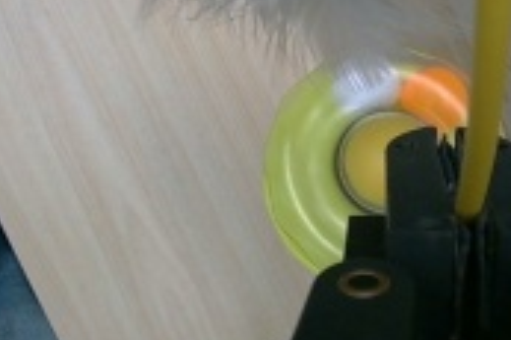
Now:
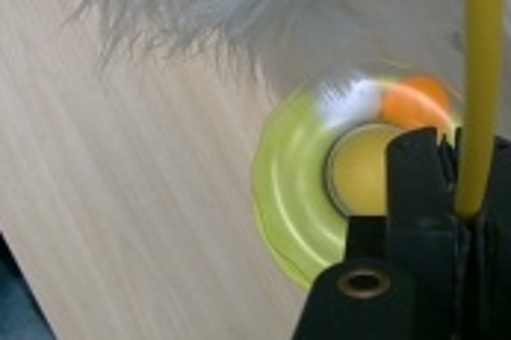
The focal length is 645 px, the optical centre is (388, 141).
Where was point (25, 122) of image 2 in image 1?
[17, 69]
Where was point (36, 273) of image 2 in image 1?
[29, 249]
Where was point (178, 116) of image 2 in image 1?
[197, 68]
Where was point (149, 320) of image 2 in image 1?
[157, 307]
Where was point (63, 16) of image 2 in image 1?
out of view
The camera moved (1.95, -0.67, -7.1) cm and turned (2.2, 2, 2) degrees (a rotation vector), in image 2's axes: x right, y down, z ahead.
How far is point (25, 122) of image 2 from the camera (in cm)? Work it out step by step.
Same point in image 1: (17, 69)
Lens distortion: small
Corrected for the turn = (17, 69) rotated by (-2.2, -2, -2) degrees = (-14, 106)
Parallax in x = -14 − 25 = -39 px
Pixels from centre = -14 − 388 = -402 px
Depth = (focal length × move right − pixels from centre × move ahead) / parallax = (645 × 1.95 − (-402) × (-7.1)) / (-39) = (1257.75 − 2854.2) / (-39) = -1596.45 / (-39) = 40.9 cm
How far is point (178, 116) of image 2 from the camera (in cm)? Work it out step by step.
Same point in image 1: (197, 68)
Lens distortion: small
Corrected for the turn = (197, 68) rotated by (-2.2, -2, -2) degrees = (171, 99)
Parallax in y = 99 − 116 = -17 px
Pixels from centre = 99 − 141 = -42 px
Depth = (focal length × move down − pixels from centre × move ahead) / parallax = (645 × (-0.67) − (-42) × (-7.1)) / (-17) = (-432.15 − 298.2) / (-17) = -730.35 / (-17) = 43.0 cm
